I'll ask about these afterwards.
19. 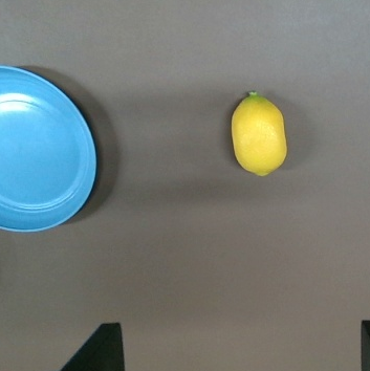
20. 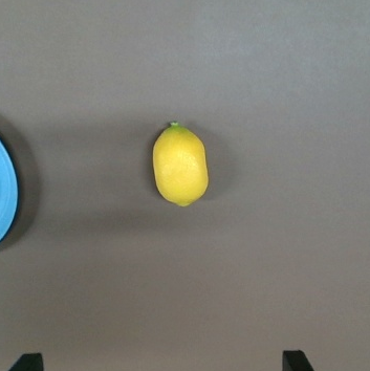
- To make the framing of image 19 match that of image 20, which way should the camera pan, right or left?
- right
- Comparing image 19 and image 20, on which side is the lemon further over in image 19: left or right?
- right
